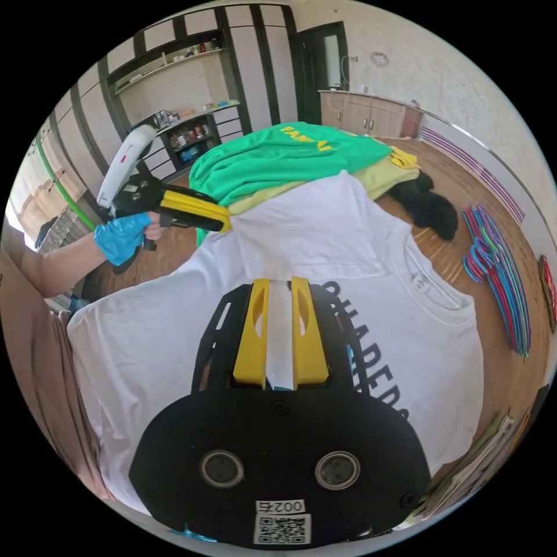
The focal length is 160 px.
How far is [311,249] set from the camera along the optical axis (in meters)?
0.36

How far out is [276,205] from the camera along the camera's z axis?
37.5 cm

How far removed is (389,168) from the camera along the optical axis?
402 mm

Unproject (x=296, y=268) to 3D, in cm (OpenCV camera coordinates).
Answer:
(3.6, -2.9, 35.0)

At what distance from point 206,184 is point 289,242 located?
12.91 inches

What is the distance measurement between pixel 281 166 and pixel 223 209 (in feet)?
0.68

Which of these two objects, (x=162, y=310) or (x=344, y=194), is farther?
(x=344, y=194)

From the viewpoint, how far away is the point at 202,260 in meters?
0.37

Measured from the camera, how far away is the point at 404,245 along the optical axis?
361mm

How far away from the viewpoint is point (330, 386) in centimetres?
5.6

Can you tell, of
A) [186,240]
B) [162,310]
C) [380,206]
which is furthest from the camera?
[186,240]

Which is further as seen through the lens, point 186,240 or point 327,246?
point 186,240

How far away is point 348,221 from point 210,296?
382 millimetres

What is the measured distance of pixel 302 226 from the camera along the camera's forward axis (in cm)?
37.0

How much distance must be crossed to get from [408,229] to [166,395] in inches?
28.66

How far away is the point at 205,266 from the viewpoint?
0.36 metres

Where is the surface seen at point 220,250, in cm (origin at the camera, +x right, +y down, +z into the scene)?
(-13.8, -7.2, 35.9)

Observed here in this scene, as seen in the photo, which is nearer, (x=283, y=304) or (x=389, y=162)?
(x=283, y=304)

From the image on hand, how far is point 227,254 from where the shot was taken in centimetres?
35.4

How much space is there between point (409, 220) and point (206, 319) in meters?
0.66

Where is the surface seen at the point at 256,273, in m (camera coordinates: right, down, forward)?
(-0.049, -0.017, 0.335)

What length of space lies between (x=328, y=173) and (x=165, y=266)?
1.77 m

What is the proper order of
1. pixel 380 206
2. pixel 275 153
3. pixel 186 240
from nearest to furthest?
1. pixel 380 206
2. pixel 275 153
3. pixel 186 240
